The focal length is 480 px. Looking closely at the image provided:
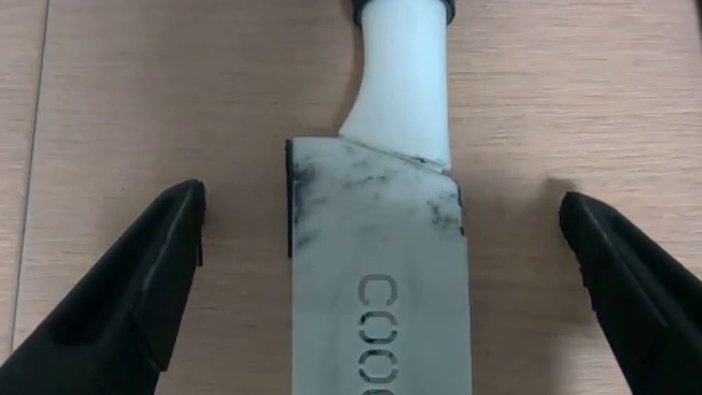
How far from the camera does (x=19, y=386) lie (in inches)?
2.65

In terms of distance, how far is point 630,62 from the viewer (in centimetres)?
15.7

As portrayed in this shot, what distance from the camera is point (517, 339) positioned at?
13.2cm

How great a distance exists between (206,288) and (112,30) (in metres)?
0.090

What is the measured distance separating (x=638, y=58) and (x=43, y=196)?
0.624 ft

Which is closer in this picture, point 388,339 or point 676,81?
point 388,339

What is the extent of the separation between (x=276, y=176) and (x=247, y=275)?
3.0cm

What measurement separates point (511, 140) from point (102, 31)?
13.4cm

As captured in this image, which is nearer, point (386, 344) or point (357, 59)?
point (386, 344)

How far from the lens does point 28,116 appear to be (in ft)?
0.481

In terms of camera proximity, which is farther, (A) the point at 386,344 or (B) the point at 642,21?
(B) the point at 642,21

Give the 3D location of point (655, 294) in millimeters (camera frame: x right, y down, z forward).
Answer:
(57, 18, 88)

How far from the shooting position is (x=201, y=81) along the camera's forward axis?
15.2 cm

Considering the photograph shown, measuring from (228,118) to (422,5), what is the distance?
66 millimetres

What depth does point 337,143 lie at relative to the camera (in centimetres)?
12.7

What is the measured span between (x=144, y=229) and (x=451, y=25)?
0.114 metres

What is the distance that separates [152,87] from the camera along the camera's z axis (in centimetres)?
15.1

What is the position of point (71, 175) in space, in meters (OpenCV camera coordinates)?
(-0.083, -0.006, 0.142)

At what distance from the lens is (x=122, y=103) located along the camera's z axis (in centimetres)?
14.9

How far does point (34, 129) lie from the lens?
146 millimetres

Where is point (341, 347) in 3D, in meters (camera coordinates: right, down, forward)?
(-0.002, 0.037, 0.116)
